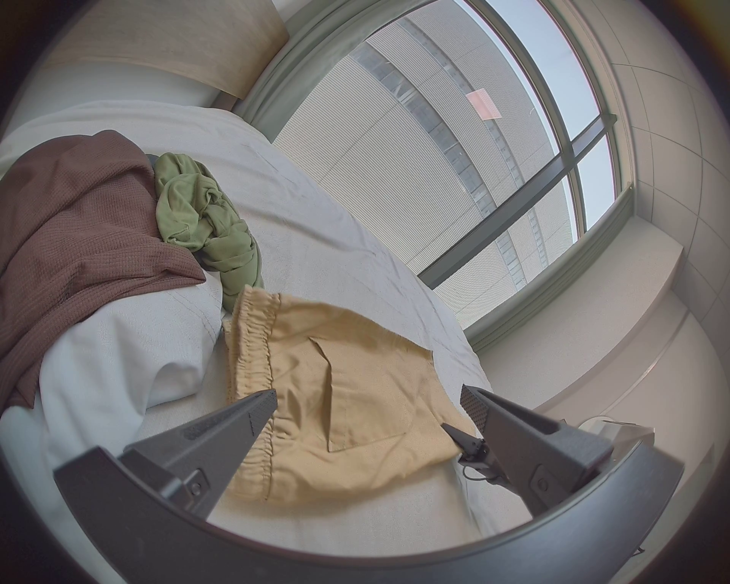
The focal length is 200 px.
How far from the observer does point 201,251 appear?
5.97 inches

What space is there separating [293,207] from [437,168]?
1.028 metres

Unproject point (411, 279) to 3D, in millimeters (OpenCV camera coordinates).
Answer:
(257, -74, 1072)

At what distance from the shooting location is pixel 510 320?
1.630 metres

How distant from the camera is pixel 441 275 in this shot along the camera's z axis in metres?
1.388

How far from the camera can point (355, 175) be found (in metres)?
1.035

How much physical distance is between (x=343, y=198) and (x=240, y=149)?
2.348 feet

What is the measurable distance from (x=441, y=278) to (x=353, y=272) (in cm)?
108.7

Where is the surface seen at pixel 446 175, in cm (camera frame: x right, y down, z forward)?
(51.5, -74.2, 108.7)

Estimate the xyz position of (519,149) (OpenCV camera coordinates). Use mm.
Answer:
(1100, -1017, 973)

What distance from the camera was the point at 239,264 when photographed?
6.86 inches

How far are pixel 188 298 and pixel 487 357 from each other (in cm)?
225.4

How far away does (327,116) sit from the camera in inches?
32.45

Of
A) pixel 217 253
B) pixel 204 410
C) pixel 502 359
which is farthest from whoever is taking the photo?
pixel 502 359

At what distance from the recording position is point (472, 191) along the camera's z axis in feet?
3.800

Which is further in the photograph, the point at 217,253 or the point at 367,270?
the point at 367,270

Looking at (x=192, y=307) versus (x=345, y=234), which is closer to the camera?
(x=192, y=307)

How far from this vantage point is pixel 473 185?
1136 millimetres

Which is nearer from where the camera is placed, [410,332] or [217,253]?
[217,253]

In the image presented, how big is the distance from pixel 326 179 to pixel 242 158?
678 mm

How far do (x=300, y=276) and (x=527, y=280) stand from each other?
2.038 m

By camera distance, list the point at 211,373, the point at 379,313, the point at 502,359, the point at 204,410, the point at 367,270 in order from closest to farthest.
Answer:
the point at 204,410 < the point at 211,373 < the point at 379,313 < the point at 367,270 < the point at 502,359

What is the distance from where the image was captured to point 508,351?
64.68 inches
